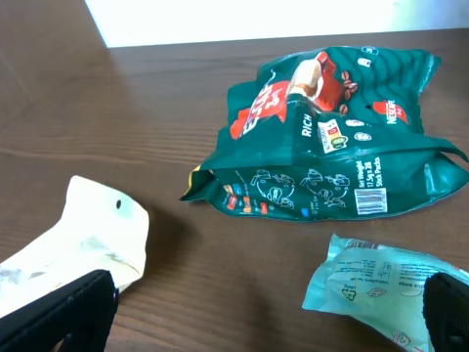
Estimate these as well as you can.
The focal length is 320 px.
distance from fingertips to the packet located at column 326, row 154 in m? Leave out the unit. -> 0.150
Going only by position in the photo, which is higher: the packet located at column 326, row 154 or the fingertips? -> the packet located at column 326, row 154
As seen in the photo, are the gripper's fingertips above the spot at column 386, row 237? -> no
